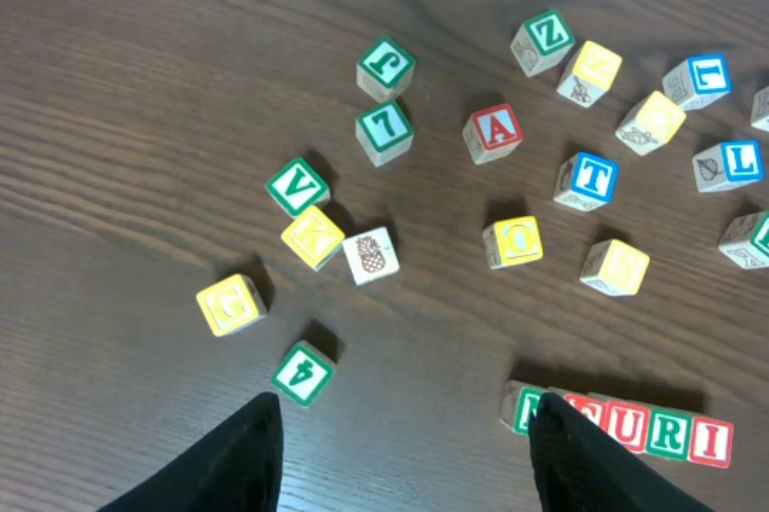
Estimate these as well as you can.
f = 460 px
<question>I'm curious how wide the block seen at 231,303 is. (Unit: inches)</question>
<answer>Approximately 1.4 in</answer>
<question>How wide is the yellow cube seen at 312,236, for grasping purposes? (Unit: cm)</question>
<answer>Approximately 3.3 cm</answer>
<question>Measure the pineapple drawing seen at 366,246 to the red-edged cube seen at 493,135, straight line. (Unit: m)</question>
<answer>Approximately 0.116 m</answer>
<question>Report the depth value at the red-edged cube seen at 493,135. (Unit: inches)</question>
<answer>Approximately 12.5 in</answer>
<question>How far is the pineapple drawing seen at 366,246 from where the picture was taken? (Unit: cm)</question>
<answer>Approximately 29.9 cm</answer>
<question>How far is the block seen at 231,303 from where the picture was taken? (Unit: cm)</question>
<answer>Approximately 28.7 cm</answer>
